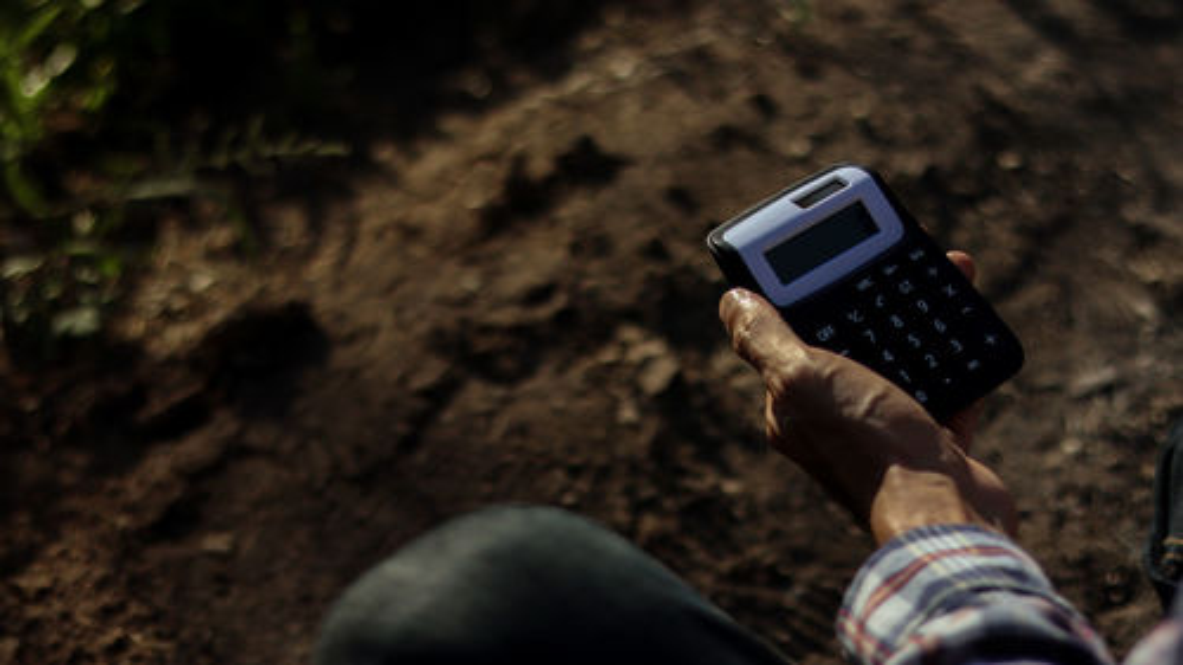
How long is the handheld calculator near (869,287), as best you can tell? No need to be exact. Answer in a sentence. It's 4 in long.
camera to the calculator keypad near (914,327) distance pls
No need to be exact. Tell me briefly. Roughly 21 in from the viewpoint.
